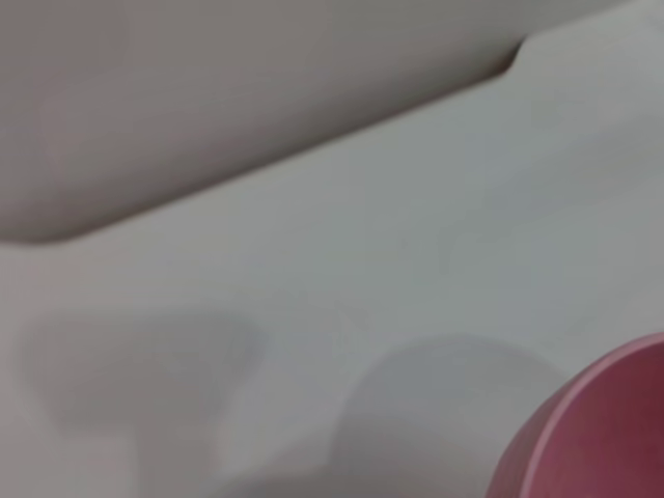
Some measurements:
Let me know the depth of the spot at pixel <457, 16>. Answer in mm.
About 411 mm.

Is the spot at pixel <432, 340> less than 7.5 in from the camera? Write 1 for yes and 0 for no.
0

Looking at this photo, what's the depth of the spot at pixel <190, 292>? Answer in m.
0.338 m or so.

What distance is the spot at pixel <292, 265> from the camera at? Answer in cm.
Somewhere near 35.6 cm.

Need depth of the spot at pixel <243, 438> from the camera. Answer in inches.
I'd say 11.7 in.

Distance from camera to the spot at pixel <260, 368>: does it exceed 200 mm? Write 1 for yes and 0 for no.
1

